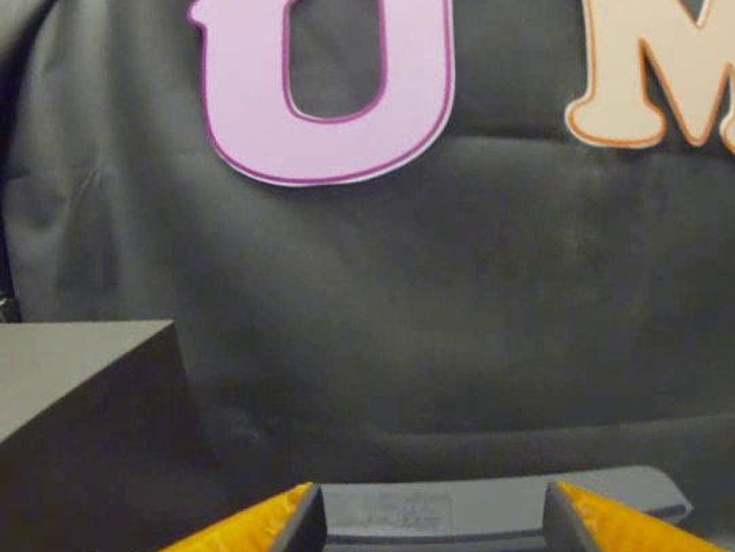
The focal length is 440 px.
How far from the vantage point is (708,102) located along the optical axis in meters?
0.33

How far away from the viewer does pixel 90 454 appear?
178 mm

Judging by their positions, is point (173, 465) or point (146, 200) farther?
point (146, 200)

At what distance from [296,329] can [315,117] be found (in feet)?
0.83

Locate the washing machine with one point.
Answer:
(503, 515)

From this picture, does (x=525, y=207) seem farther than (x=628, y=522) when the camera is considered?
Yes

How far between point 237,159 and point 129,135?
165mm

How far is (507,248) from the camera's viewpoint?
0.41 metres

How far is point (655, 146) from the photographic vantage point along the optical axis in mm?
362

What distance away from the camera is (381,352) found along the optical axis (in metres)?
0.46

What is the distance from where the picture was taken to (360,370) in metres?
0.47

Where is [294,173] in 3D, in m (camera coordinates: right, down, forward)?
(-0.076, -0.118, 0.433)

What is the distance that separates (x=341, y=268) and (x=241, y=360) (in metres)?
0.18

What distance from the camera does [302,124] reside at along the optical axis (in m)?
0.42

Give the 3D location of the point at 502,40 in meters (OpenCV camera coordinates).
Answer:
(0.118, -0.269, 0.365)

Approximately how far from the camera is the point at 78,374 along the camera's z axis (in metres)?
0.19

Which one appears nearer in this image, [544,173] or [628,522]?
[628,522]

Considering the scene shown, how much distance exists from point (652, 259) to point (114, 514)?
1.687 ft
